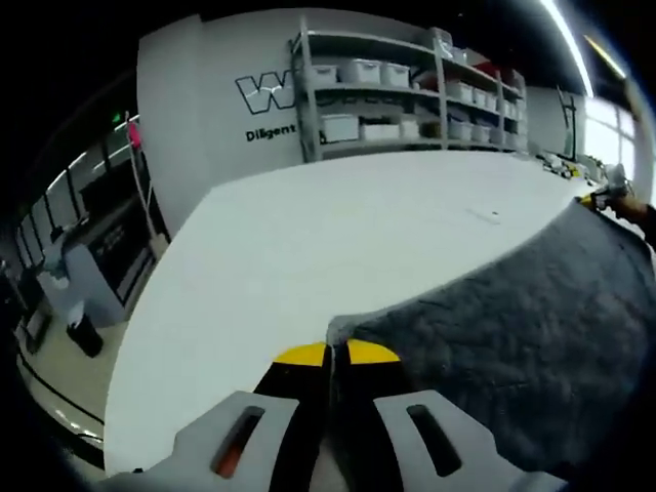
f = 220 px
- Give the 3D distance separating the point at (404,335) and the point at (293,82). Roughly is fine.
- 2.8m
- Tell me the distance between the camera and the point at (195,183). Roughly is fine.
- 2.0m
- How far into the scene is the point at (293,82), counting from the camera? Roughly is fine.
- 2.0m
- I want to know how far the point at (476,207) is from the camera. Roughly is fine.
- 0.3m
- Which one is farther, camera-wise: the point at (404,335) or the point at (488,224)?
- The point at (488,224)
- Of the two, the point at (472,132) and the point at (466,96), which is closest to the camera?
- The point at (466,96)
